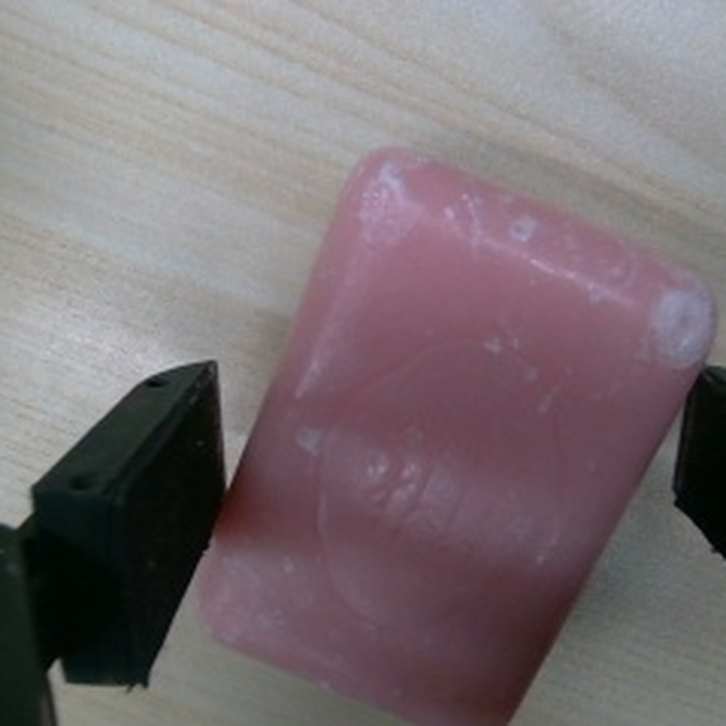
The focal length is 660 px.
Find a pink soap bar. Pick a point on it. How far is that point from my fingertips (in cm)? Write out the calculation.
Where the fingertips would meet: at (444, 400), depth ~ 11.2 cm
Pink soap bar: at (503, 337), depth ~ 8.2 cm
Forward = object depth - fingertip depth = 8.2 - 11.2 = -3.0 cm
Right of the fingertips ~ 0.5 cm
Down from the fingertips ~ -1.0 cm
Straight-line distance = sqrt(forward**2 + right**2 + down**2) = sqrt((-3.0)**2 + 0.5**2 + (-1.0)**2) = 3.2 cm
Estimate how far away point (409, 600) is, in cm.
9.1
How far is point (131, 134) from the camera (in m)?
0.11
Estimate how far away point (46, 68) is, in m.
0.11
